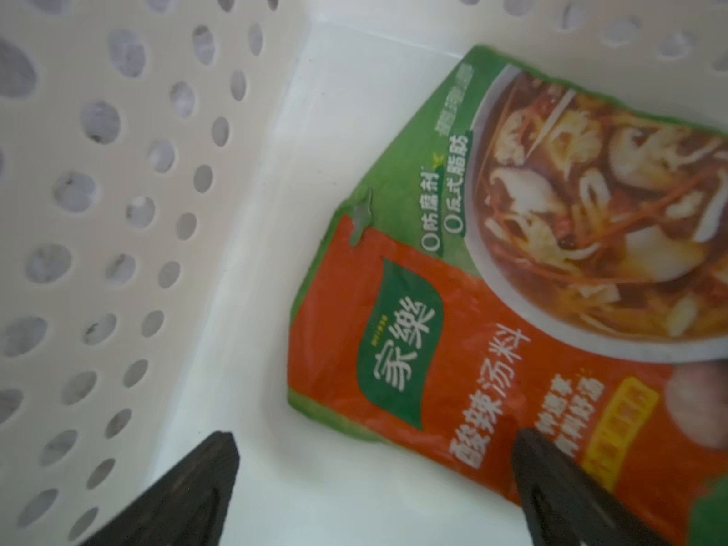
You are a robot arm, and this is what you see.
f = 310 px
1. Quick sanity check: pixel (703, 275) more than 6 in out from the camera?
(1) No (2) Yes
1
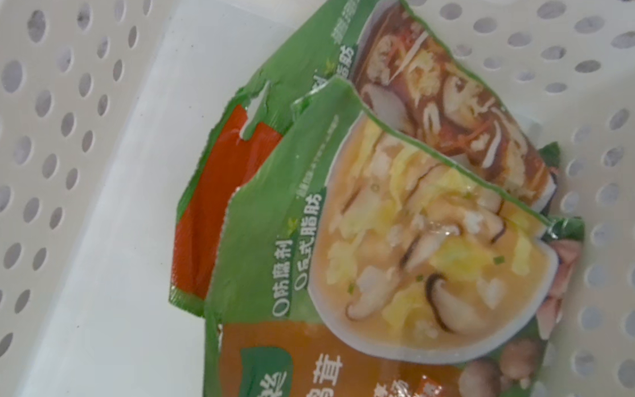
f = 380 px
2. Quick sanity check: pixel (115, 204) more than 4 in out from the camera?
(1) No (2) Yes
2
